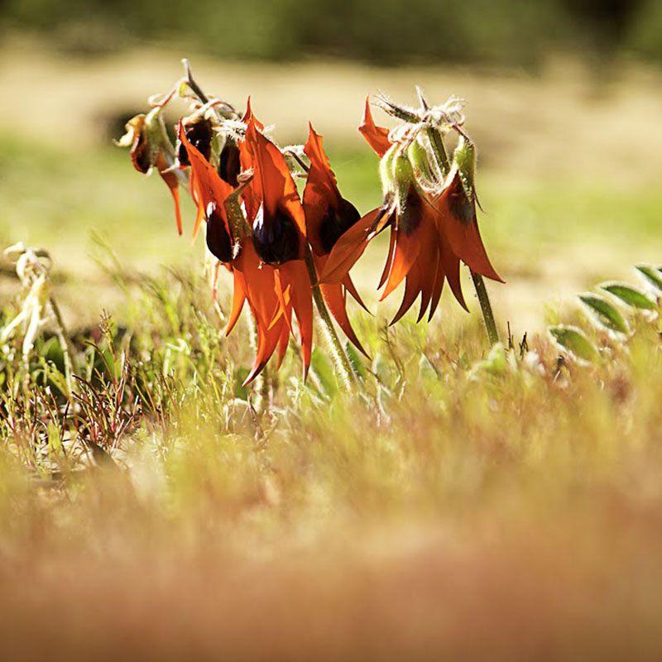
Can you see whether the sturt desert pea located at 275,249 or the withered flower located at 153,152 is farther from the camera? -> The withered flower
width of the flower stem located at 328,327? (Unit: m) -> 0.003 m
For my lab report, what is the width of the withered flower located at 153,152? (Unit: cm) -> 1.5 cm
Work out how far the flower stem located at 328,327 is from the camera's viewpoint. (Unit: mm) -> 551 mm
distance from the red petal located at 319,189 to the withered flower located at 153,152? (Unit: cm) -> 9.8 cm
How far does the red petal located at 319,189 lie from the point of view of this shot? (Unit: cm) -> 53.5 cm
